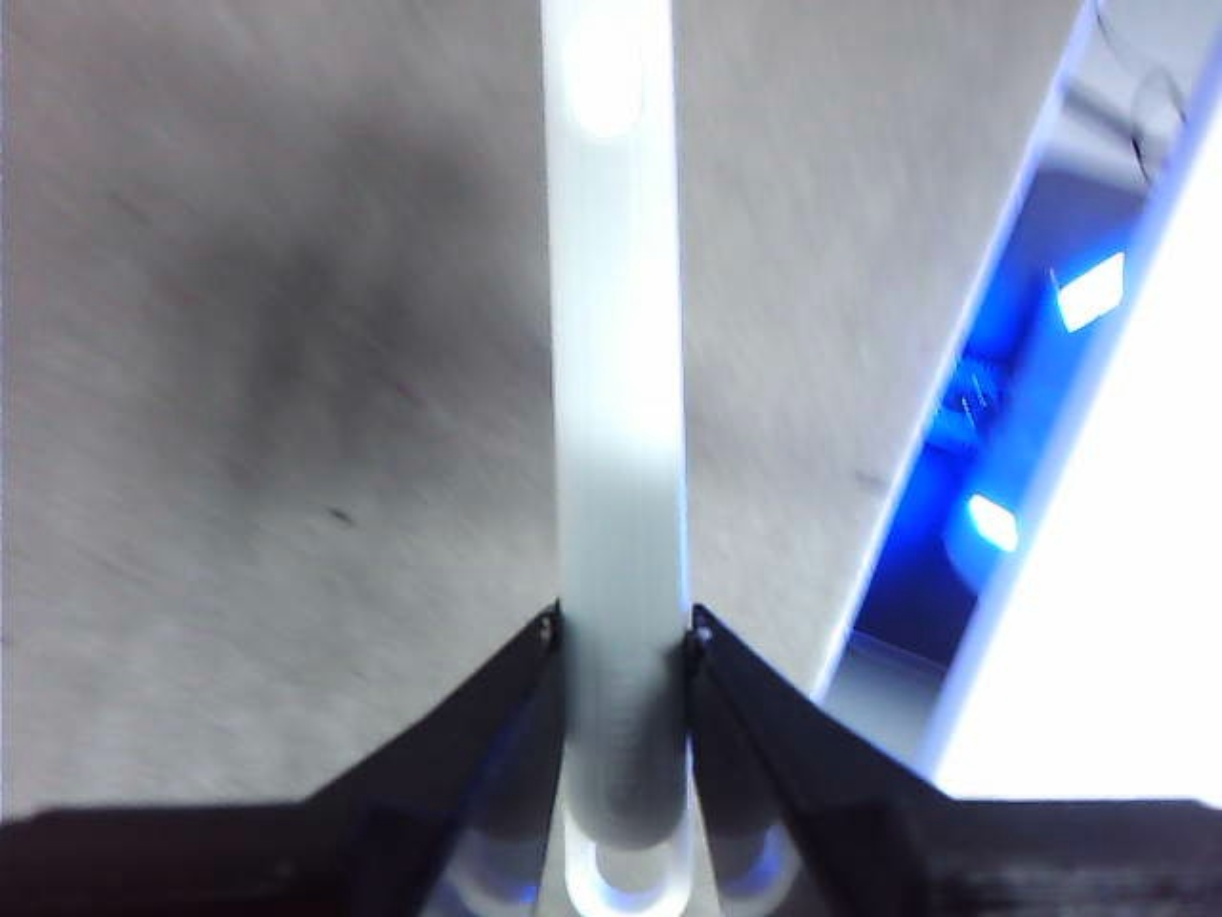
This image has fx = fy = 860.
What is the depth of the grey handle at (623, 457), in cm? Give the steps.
Physical span ≈ 1.7 cm
Endpoints: (556, 459), (684, 456)
Apparent span = √((684 - 556)² + (459 - 456)²) = 128 px
Depth = focal length · physical span / apparent span = 860 · 1.7 / 128 = 11.4 cm
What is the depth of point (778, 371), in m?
0.25
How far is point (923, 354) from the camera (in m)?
0.24
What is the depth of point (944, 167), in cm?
24.1
